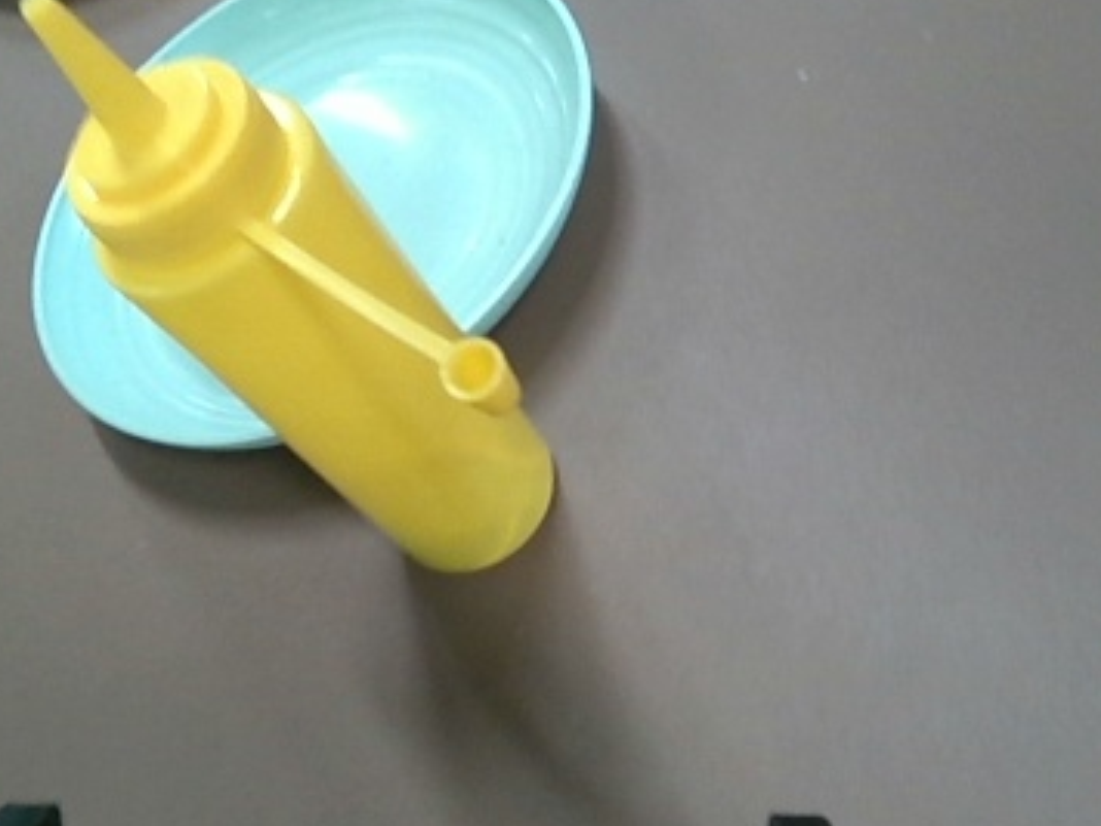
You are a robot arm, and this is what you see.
<question>whats closer to the camera the mint green plate or the yellow squeeze bottle
Answer in JSON.</question>
<answer>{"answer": "yellow squeeze bottle"}</answer>
<question>How wide does the yellow squeeze bottle measure? [millimeters] Answer in JSON.</question>
<answer>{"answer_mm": 42}</answer>
